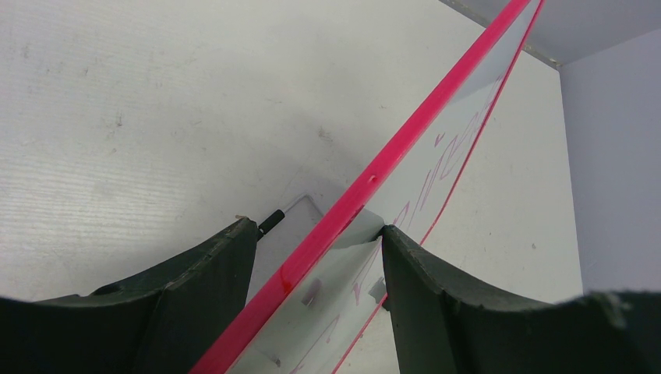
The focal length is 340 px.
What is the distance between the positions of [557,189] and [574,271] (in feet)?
0.547

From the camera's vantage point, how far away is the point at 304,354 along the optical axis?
15.8 centimetres

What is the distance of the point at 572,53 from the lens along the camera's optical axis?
735 mm

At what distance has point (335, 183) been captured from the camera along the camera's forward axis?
0.373 m

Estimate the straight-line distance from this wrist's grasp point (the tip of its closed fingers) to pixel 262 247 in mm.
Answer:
181

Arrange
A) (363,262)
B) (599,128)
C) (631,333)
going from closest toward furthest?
(631,333), (363,262), (599,128)

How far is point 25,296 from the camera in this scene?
0.224 metres

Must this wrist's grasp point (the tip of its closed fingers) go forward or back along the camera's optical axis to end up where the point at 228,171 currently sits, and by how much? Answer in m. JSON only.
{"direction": "forward", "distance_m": 0.160}

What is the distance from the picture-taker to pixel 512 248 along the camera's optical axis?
0.554 metres

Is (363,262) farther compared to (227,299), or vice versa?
(363,262)

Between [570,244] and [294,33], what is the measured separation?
0.669m

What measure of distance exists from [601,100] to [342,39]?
641 mm

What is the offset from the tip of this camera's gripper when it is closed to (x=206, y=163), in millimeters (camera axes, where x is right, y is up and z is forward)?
(-103, 42, 151)

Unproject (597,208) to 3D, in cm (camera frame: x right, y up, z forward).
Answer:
(56.3, -3.6, 69.8)

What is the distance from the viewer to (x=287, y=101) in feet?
1.161

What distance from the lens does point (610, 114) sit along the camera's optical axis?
2.277 ft

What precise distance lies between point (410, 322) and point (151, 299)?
0.207 ft

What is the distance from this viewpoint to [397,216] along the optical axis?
15.7cm

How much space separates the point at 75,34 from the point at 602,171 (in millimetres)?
888

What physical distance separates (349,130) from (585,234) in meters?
0.630

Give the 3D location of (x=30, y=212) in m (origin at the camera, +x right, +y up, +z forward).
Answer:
(-0.207, -0.015, 0.230)

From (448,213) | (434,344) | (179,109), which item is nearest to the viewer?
(434,344)

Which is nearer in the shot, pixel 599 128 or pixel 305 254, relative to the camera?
pixel 305 254

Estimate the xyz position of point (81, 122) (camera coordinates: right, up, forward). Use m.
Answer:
(-0.188, 0.052, 0.253)

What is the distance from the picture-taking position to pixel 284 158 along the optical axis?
13.49 inches

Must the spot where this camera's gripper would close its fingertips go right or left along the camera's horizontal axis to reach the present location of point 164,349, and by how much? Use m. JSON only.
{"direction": "left", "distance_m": 0.029}

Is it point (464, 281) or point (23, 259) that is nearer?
point (464, 281)
